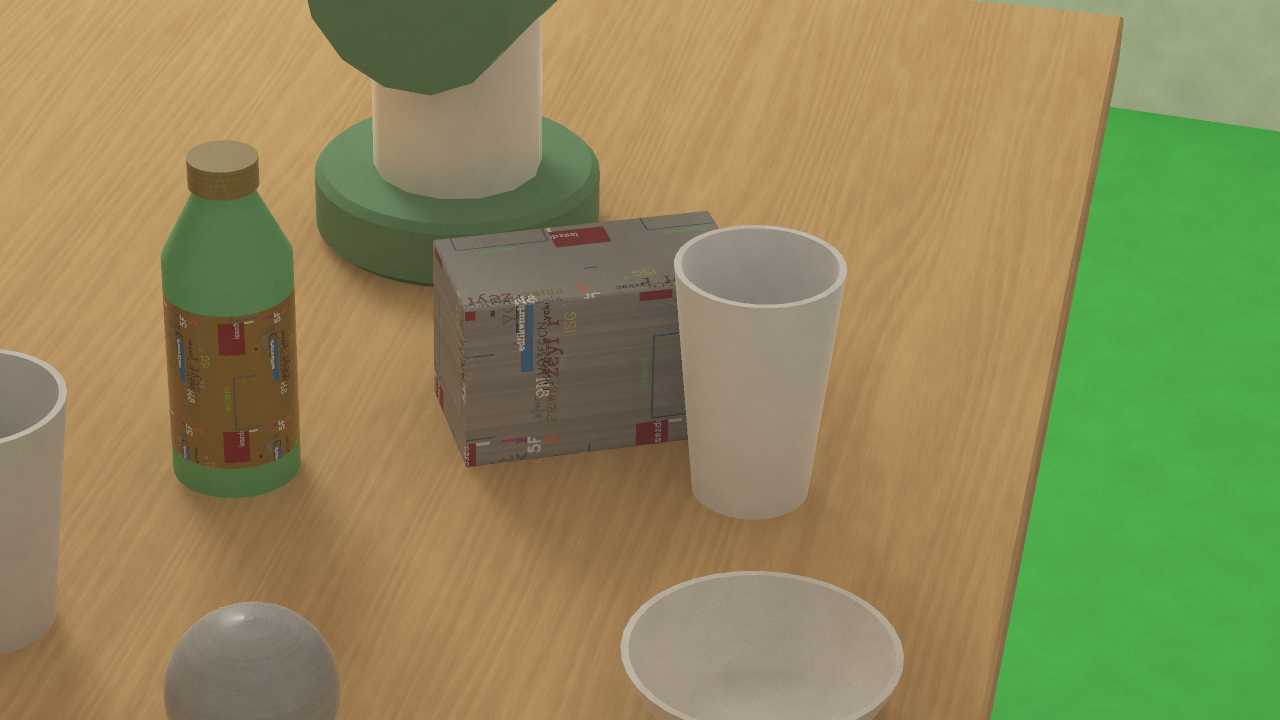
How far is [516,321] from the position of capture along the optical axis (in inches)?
53.89

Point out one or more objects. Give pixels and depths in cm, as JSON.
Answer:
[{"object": "cup", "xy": [755, 362], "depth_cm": 132.0}, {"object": "bottle", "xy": [230, 331], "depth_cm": 133.3}]

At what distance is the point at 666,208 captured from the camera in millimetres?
1617

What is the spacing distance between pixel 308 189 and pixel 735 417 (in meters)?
0.374

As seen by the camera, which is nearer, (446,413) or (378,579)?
(378,579)

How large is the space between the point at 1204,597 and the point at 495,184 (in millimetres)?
1490

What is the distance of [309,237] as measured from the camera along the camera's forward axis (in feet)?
5.190

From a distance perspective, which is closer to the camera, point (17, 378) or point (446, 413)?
point (17, 378)

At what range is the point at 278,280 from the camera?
1.334 meters

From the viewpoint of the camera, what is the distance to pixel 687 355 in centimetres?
134.1

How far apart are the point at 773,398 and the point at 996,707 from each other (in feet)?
4.763

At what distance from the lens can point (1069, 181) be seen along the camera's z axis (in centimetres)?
165.4

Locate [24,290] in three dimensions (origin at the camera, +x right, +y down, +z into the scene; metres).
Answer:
(-0.297, -0.033, 1.529)

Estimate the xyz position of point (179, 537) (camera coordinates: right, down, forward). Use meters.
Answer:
(-0.196, 0.075, 1.347)

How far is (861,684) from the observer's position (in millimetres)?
1245

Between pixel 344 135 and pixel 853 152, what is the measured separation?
0.894 ft

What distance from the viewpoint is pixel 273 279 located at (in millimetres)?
1331
